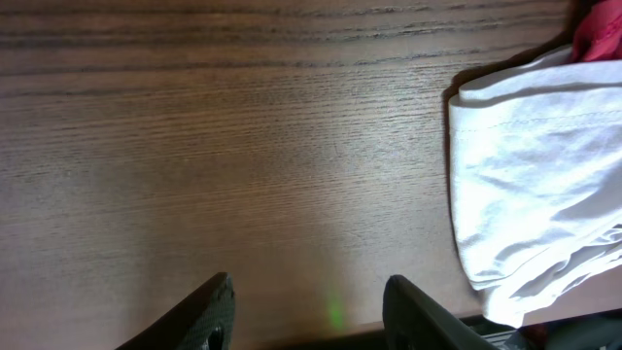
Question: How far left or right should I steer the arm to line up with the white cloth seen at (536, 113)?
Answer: Right 11.2 centimeters.

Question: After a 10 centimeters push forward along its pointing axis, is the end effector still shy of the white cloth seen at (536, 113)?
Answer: No.

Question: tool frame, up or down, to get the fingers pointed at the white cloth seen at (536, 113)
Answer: Up.

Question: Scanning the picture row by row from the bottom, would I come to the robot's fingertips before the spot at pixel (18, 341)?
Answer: No.

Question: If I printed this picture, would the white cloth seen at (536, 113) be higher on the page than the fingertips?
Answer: Yes.

